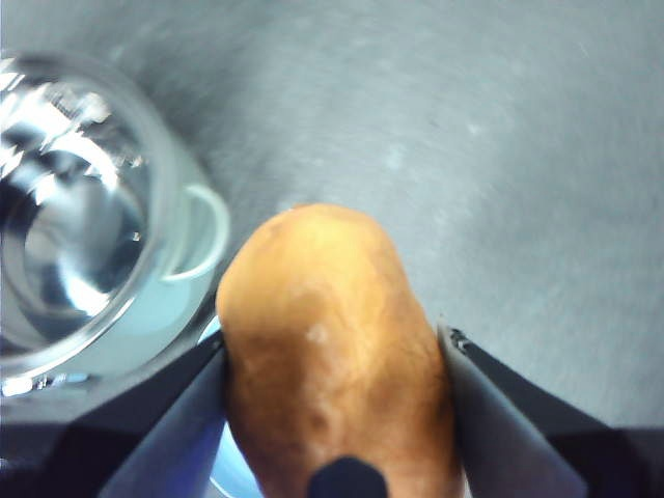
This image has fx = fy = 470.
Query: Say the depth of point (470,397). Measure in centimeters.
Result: Maybe 11.1 centimeters.
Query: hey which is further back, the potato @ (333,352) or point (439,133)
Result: Looks like point (439,133).
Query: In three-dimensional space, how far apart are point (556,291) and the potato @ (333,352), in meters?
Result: ~0.391 meters
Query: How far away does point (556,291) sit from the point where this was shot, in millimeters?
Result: 430 millimeters or so.
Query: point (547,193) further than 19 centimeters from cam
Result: Yes
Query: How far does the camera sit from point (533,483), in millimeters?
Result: I'd estimate 86 millimeters.
